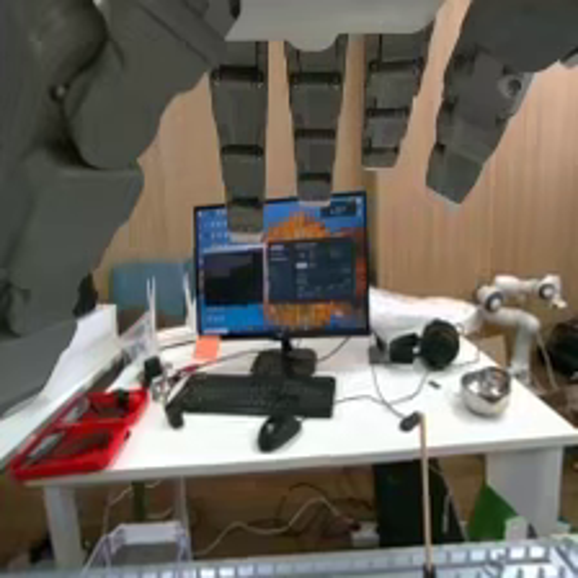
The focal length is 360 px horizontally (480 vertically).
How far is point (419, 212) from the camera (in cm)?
259.8
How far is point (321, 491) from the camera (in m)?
1.802
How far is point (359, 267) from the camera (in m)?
1.063
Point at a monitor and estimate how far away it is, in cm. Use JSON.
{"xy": [308, 274], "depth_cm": 108.7}
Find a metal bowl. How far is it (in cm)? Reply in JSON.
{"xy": [483, 393], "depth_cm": 81.9}
